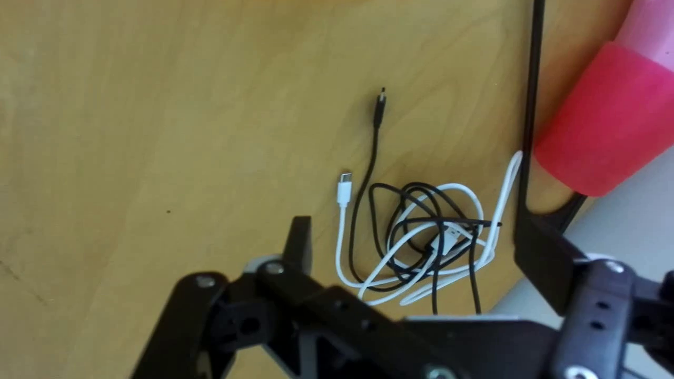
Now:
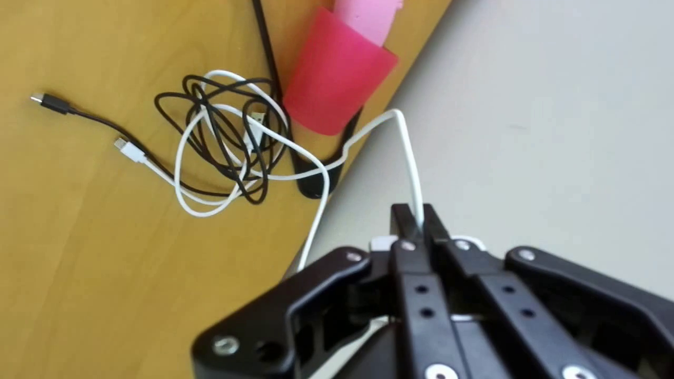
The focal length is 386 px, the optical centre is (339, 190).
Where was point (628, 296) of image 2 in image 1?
on the gripper
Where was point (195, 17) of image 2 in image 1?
[462, 54]
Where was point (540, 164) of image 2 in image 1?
out of view
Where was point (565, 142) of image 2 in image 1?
out of view
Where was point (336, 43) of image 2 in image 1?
[652, 92]
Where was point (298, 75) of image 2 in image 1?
[572, 124]
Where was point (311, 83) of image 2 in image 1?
[595, 137]
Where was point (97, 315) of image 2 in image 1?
hidden
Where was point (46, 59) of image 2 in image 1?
[303, 100]
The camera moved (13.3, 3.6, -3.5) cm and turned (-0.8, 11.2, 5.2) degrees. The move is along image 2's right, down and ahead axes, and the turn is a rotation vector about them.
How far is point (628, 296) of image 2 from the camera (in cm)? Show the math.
Match in image 1: it moves with the camera, so can't triangulate
Depth by eye ≈ 9.9 cm
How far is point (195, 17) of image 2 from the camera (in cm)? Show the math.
Match in image 1: (462, 54)
Lens distortion: small
Without the rotation = (462, 54) rotated by (0.8, -11.2, -5.2) degrees = (371, 46)
Parallax in x = 371 - 195 = 176 px
Pixels from centre = 371 - 339 = 32 px
Depth = (focal length * move right - pixels from centre * move ahead) / parallax = (386 * 13.3 - 32 * (-3.5)) / 176 = (5133.8 - (-112)) / 176 = 5245.8 / 176 = 29.8 cm
